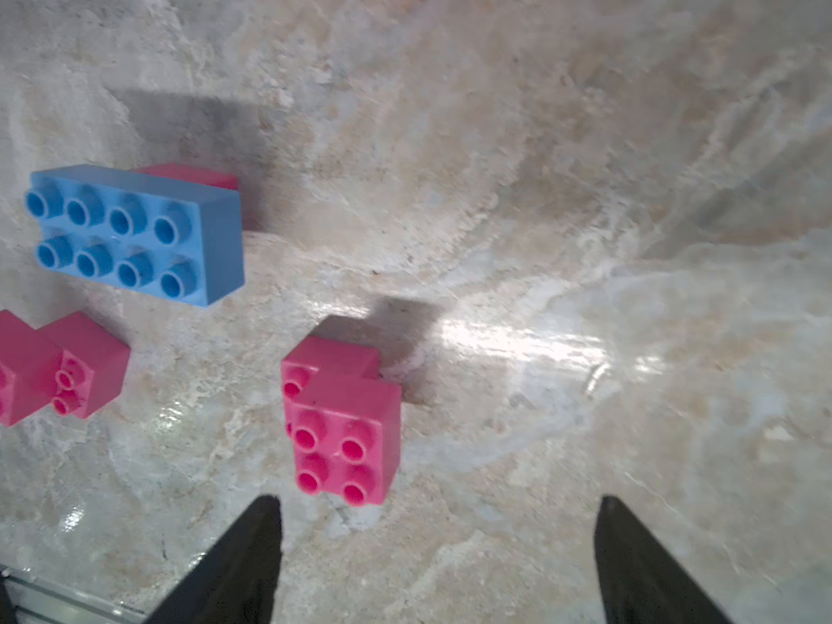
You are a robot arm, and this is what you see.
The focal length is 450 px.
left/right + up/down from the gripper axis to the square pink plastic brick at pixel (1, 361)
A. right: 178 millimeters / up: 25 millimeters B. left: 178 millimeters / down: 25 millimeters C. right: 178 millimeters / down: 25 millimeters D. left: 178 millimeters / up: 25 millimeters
B
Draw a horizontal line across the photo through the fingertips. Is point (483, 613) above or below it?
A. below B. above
A
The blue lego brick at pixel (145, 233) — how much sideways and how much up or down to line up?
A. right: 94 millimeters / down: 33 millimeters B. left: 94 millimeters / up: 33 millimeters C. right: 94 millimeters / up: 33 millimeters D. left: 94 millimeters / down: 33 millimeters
B
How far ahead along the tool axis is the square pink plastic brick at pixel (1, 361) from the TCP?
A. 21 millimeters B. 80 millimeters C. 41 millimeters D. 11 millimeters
B
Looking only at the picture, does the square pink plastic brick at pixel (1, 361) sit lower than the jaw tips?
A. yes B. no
B
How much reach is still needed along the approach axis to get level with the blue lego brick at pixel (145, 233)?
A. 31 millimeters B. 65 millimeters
B
